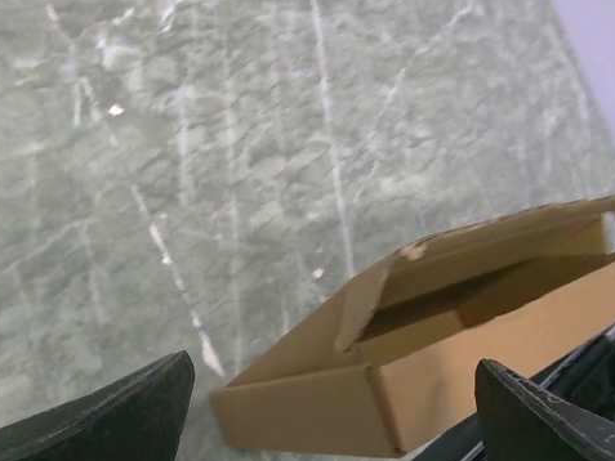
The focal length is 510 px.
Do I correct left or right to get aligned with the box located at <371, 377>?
right
